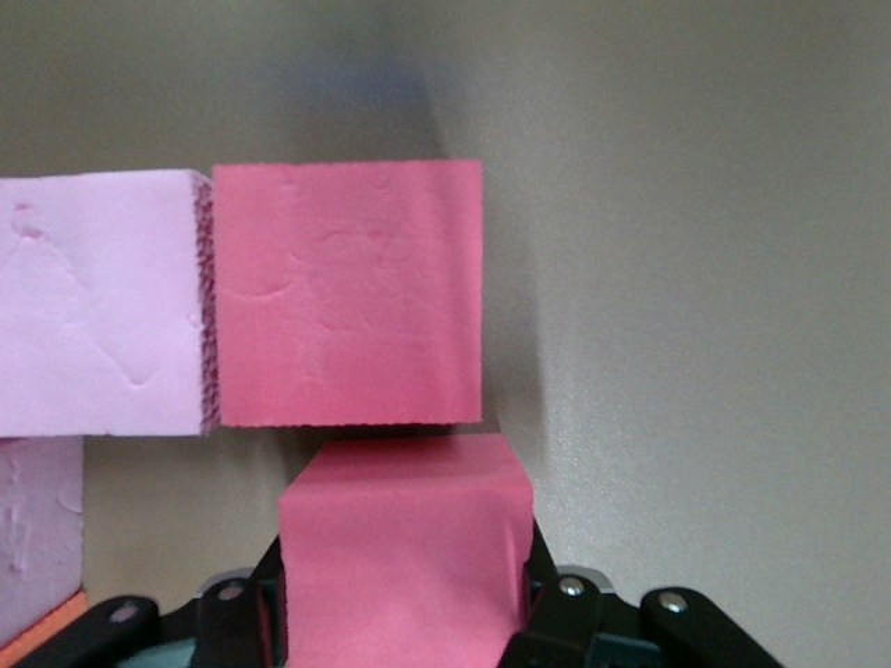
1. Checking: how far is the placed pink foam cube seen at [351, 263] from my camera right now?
12.0 centimeters
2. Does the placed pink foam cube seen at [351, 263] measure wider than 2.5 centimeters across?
yep
